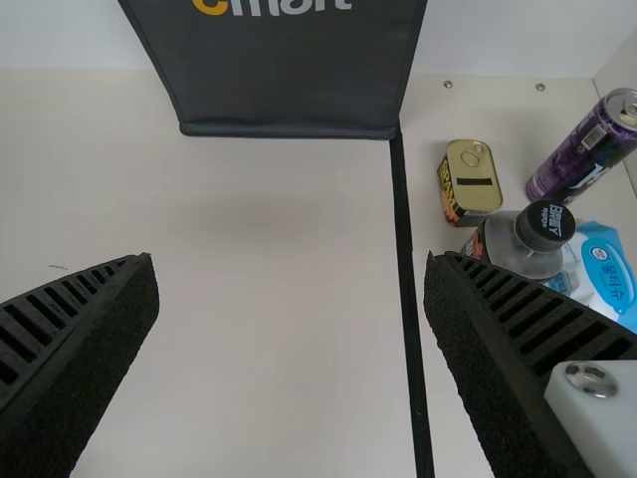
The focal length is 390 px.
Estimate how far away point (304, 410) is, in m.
0.400
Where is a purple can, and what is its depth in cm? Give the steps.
Position in the image: (582, 150)
Edges: (570, 133), (607, 170)
Span in pixels = √((607 − 570)² + (170 − 133)²) = 52 px
True span ≈ 5.5 cm
Depth = focal length × true span ÷ span in pixels = 390 × 5.5 ÷ 52 = 41.2 cm
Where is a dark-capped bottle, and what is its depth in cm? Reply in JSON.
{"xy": [528, 239], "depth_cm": 30.9}
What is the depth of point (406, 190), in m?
0.517
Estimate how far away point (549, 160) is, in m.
0.474
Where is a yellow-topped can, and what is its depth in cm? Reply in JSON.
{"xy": [470, 185], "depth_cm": 46.7}
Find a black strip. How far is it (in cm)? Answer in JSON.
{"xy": [406, 249], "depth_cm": 48.0}
